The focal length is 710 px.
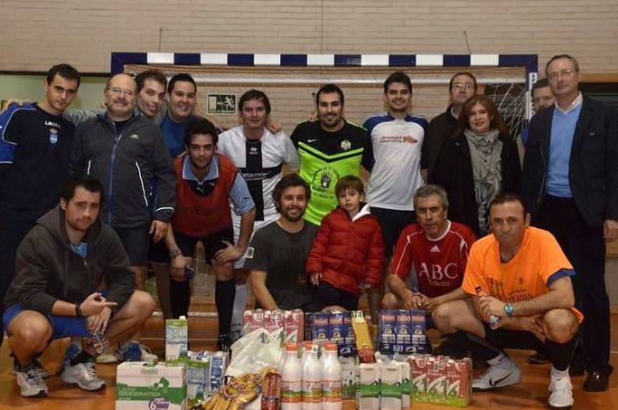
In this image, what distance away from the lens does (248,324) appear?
4942mm

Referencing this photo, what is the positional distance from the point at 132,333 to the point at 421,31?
5.81 m

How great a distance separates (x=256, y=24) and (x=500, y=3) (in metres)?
3.17

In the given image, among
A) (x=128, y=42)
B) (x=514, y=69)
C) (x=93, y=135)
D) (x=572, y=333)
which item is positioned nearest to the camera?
(x=572, y=333)

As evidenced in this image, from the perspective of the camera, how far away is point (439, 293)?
217 inches

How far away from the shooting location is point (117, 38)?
30.4ft

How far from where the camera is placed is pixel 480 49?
9176mm

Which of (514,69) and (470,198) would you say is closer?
(470,198)

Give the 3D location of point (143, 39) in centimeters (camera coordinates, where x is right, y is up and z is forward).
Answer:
(-215, 214, 926)

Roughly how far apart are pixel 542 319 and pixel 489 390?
75 cm

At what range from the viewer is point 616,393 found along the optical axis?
495 cm

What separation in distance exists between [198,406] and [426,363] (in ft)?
4.81

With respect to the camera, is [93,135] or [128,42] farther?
[128,42]

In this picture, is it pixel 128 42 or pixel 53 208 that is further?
pixel 128 42

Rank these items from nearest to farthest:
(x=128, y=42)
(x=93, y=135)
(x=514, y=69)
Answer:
(x=93, y=135) < (x=514, y=69) < (x=128, y=42)

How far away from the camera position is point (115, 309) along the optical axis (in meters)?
4.87

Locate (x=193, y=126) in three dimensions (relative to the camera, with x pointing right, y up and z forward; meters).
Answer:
(-0.92, 0.63, 5.68)

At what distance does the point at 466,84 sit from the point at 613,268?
13.8 ft

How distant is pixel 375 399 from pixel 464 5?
6291 mm

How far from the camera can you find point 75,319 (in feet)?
15.5

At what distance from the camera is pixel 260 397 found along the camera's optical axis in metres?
4.35

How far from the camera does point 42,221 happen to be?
465cm

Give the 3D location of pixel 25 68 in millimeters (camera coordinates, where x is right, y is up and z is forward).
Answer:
(-3679, 1772, 9278)
